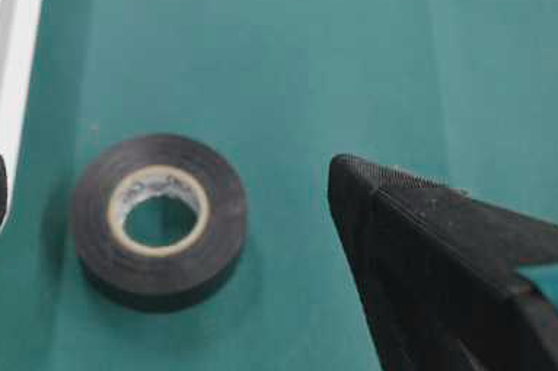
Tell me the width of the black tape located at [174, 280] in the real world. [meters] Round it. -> Somewhere near 0.06 meters.
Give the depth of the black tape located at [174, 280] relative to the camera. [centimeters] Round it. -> 33 centimeters or so.
